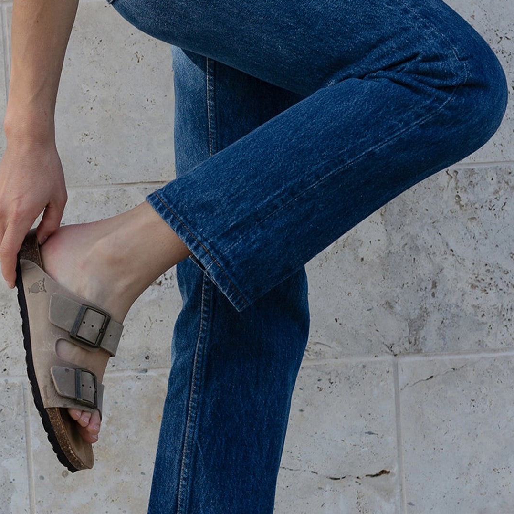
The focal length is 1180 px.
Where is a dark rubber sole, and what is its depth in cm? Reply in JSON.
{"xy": [32, 374], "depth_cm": 120.5}
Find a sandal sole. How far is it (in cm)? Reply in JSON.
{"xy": [45, 414], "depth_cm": 118.4}
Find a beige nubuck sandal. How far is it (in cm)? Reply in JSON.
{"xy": [43, 358], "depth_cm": 119.5}
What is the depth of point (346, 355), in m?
1.718
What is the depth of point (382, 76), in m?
1.127
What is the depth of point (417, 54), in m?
1.117
